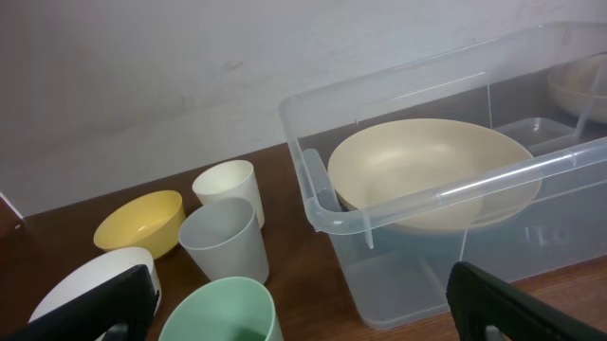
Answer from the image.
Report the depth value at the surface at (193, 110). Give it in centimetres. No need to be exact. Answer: 58 cm
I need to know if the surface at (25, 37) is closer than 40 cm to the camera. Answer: nope
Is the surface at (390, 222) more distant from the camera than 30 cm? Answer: nope
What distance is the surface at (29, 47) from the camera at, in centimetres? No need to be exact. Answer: 51 cm
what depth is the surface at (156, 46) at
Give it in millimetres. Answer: 526 mm
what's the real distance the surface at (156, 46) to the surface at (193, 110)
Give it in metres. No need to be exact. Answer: 0.12 m
